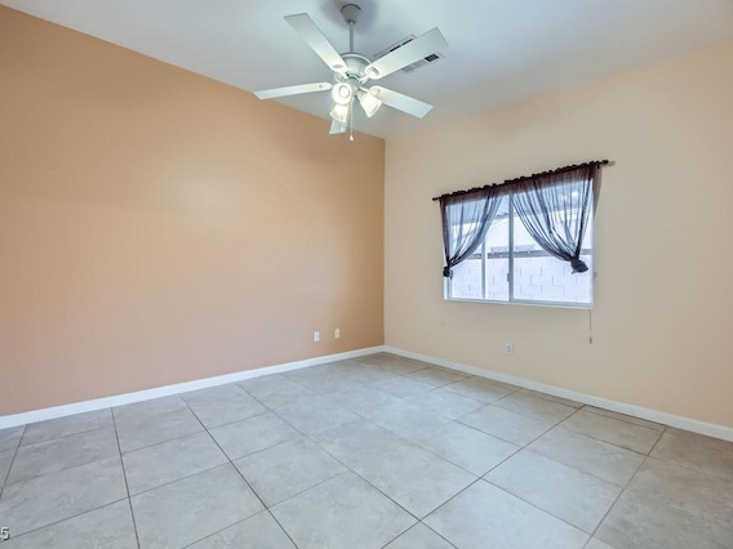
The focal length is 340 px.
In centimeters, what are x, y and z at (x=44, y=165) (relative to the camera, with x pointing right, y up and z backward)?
(-265, 90, -266)

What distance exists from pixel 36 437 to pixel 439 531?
2.90m

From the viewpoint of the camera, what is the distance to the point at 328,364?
177 inches

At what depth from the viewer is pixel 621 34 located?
2764 mm

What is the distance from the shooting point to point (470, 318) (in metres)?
4.28

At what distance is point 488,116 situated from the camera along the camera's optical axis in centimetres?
412

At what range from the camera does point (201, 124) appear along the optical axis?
3464 millimetres

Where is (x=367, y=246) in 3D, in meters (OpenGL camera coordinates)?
(0.00, 0.41, -5.07)

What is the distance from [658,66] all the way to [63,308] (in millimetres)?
5490

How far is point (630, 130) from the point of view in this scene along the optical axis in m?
3.18

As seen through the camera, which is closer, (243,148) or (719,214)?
(719,214)

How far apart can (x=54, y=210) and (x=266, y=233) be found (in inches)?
75.3

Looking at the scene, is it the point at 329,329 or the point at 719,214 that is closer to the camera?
the point at 719,214

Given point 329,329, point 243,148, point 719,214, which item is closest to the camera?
point 719,214

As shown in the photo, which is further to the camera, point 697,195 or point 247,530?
point 697,195

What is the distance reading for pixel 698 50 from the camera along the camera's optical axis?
2897mm

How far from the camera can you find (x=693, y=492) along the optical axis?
80.9 inches

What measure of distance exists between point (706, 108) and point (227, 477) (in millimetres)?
4454

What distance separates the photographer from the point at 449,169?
4.48 metres

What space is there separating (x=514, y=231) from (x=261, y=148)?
3.04 m

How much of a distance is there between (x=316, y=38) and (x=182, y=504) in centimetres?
282

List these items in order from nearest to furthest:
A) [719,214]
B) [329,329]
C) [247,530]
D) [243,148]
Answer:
1. [247,530]
2. [719,214]
3. [243,148]
4. [329,329]

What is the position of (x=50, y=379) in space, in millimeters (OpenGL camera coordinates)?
(-2639, -878, -2701)
